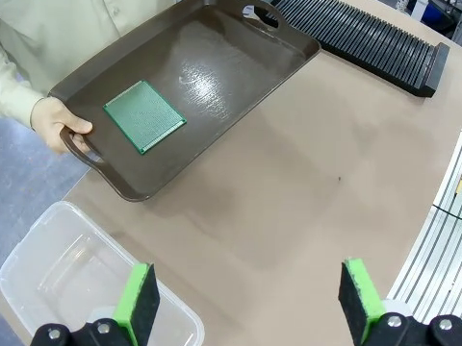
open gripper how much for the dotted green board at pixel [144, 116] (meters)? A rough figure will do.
0.09
